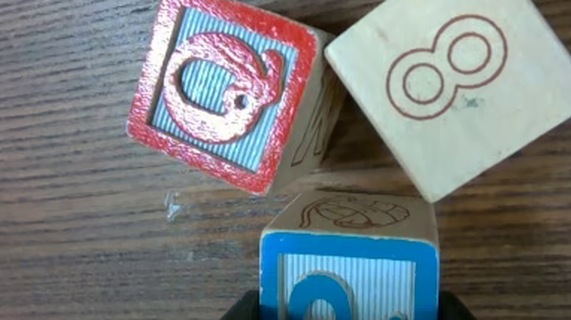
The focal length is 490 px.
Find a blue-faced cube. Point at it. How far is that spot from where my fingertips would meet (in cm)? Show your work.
Where the fingertips would meet: pixel (349, 314), depth: about 9.5 cm
Blue-faced cube: pixel (349, 271), depth: about 7.8 cm
Forward = object depth - fingertip depth = 7.8 - 9.5 = -1.7 cm
Right of the fingertips: about 0.0 cm
Down from the fingertips: about -1.3 cm
Distance = sqrt(forward^2 + right^2 + down^2) = sqrt((-1.7)^2 + 0.0^2 + (-1.3)^2) = 2.1 cm
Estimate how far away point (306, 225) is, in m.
0.082
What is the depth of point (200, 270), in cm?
12.1
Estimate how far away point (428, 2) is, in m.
0.072
